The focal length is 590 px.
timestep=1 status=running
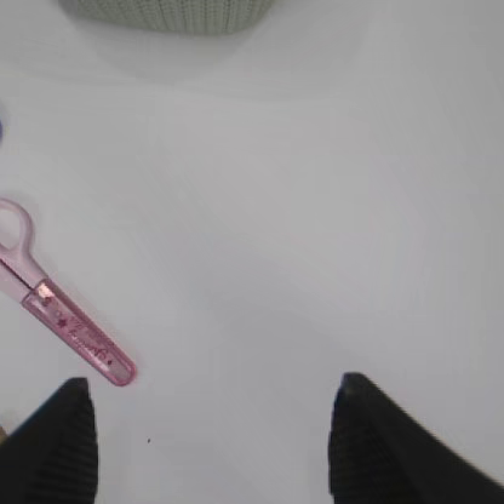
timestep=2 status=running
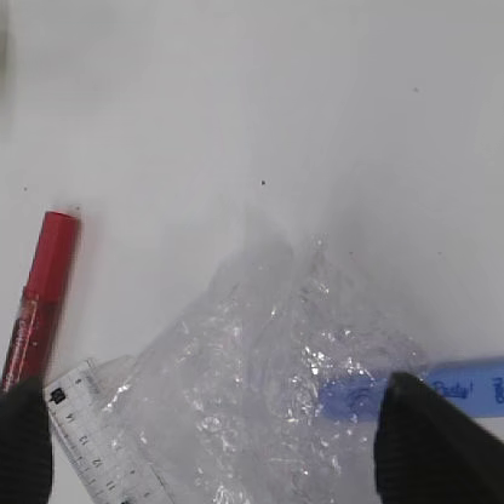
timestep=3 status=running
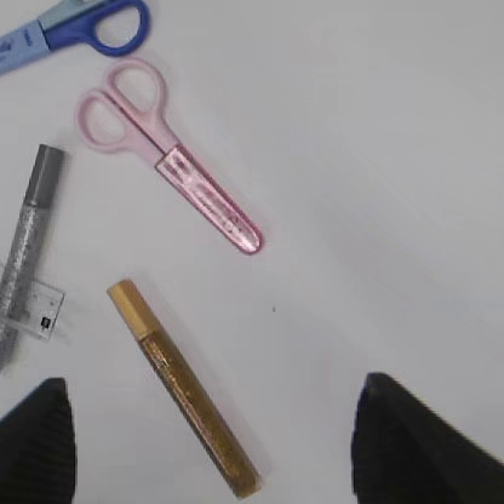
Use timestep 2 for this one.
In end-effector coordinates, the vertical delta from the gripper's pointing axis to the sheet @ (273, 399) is six centimetres down.
